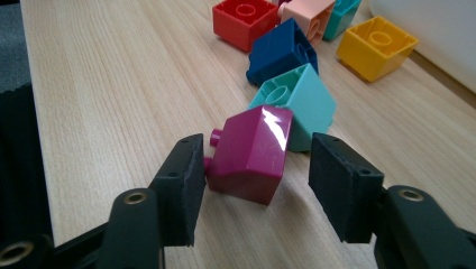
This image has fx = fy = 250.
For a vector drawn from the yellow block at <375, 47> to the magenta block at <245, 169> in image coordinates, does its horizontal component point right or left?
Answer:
left
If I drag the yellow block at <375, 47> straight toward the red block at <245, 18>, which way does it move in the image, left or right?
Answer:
left
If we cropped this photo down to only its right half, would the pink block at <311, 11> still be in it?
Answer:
yes
